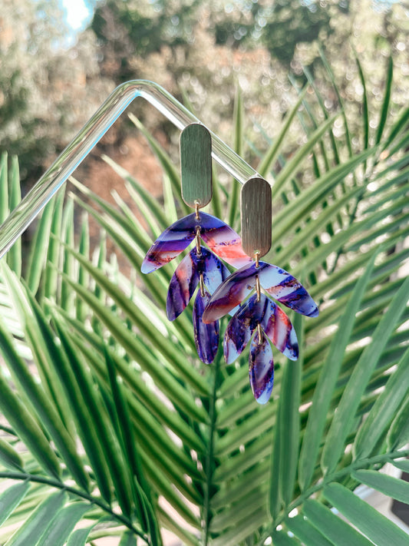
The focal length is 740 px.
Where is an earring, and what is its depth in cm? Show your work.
Position in the image: (196, 232)
Endpoints: (194, 124), (203, 361)
Apparent size = √((203 − 194)² + (361 − 124)²) = 237 px
Physical size ≈ 7.4 cm
Distance = focal length × physical size / apparent size = 740 × 7.4 / 237 = 23.1 cm
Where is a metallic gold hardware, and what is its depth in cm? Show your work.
Position in the image: (196, 165)
Endpoints: (195, 123), (195, 207)
Apparent size = 207 − 123 = 84 px
Physical size ≈ 2.5 cm
Distance = focal length × physical size / apparent size = 740 × 2.5 / 84 = 22.0 cm
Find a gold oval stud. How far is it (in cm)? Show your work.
Position in the image: (256, 216)
Endpoints: (256, 177), (256, 258)
Apparent size = 258 − 177 = 81 px
Physical size ≈ 2.3 cm
Distance = focal length × physical size / apparent size = 740 × 2.3 / 81 = 21.0 cm
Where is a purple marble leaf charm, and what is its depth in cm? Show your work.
Position in the image: (268, 282)
Endpoints: (214, 292), (305, 289)
Apparent size = √((305 − 214)² + (292 − 289)²) = 91 px
Physical size ≈ 2.6 cm
Distance = focal length × physical size / apparent size = 740 × 2.6 / 91 = 21.1 cm
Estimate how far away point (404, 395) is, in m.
0.304
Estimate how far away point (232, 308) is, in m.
0.218
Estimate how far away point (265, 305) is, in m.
0.218
